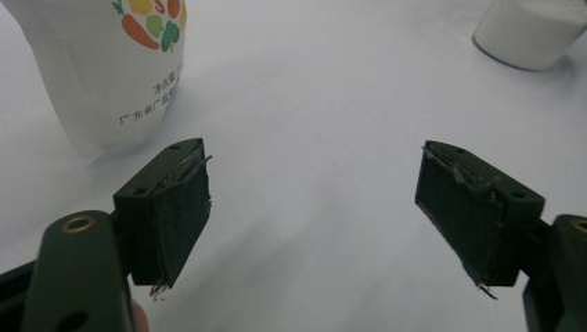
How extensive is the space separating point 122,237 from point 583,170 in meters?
0.271

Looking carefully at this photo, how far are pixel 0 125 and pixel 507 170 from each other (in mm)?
288

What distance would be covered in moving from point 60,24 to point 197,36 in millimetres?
141

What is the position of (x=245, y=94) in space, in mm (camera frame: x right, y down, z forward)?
(-31, -47, 197)

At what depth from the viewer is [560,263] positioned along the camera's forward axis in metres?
0.060

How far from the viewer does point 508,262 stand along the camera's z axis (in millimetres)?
74

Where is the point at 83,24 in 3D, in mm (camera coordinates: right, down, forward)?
(-74, -50, 105)

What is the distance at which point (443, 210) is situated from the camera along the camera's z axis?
9.1 centimetres

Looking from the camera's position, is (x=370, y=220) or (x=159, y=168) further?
(x=370, y=220)

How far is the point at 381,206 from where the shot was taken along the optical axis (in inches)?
6.14

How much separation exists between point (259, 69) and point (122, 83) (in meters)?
0.108

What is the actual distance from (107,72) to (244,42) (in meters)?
0.138

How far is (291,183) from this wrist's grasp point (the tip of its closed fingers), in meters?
0.051

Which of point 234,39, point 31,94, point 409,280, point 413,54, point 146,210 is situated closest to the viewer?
point 146,210

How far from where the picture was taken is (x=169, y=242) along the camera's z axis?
0.074 m

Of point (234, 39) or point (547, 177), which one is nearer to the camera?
point (547, 177)

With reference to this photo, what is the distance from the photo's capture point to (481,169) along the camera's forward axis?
8.3 cm

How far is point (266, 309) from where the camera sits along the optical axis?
0.380 ft

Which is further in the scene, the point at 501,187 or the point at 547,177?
the point at 547,177

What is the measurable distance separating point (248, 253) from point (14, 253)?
8.8 cm

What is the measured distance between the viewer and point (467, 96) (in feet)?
0.788

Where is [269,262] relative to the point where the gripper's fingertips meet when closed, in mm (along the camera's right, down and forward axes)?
(-15, 45, 20)

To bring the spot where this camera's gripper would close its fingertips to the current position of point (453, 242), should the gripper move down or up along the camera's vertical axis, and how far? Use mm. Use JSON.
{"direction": "down", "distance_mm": 27}

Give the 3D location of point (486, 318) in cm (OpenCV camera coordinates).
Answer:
(8.2, 6.5, 12.7)

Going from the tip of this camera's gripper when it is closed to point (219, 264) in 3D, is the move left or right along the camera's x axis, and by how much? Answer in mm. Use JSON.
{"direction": "left", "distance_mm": 35}

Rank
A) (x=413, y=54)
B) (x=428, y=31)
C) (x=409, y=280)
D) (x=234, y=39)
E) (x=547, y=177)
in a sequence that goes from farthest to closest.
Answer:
(x=428, y=31)
(x=413, y=54)
(x=234, y=39)
(x=547, y=177)
(x=409, y=280)

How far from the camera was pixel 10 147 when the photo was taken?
14.4cm
